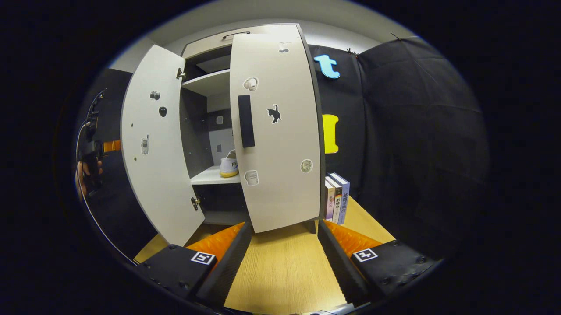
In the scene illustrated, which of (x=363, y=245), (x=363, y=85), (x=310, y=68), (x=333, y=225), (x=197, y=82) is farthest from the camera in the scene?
(x=363, y=85)

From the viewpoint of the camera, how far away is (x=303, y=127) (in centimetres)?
39.8

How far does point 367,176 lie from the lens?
0.95 meters

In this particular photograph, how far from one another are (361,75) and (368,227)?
125.3 centimetres

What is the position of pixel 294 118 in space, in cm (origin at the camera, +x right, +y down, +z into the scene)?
(3.9, -14.1, 38.8)

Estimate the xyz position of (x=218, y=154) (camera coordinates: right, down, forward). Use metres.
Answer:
(-0.336, -0.042, 0.697)

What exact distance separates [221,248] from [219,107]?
0.73 meters

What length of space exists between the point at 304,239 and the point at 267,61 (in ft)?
2.50

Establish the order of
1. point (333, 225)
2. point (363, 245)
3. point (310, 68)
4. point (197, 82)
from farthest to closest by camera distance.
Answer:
1. point (197, 82)
2. point (310, 68)
3. point (333, 225)
4. point (363, 245)

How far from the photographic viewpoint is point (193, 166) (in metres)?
0.50

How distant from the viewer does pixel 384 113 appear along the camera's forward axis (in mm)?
717

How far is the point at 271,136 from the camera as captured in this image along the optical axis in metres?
0.39

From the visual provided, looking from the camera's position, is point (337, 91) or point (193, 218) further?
point (337, 91)

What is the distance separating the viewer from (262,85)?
34.8cm

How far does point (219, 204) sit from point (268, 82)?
0.63 m

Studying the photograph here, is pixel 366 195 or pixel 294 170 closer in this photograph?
pixel 294 170

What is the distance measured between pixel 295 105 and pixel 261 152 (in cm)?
18.7

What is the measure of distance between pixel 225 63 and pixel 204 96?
230mm

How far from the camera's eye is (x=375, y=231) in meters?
0.45

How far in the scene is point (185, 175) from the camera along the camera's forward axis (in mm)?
424

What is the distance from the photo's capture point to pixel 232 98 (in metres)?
0.33

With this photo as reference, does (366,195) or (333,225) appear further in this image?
(366,195)

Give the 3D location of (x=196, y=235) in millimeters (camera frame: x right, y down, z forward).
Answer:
(-432, 426, 512)
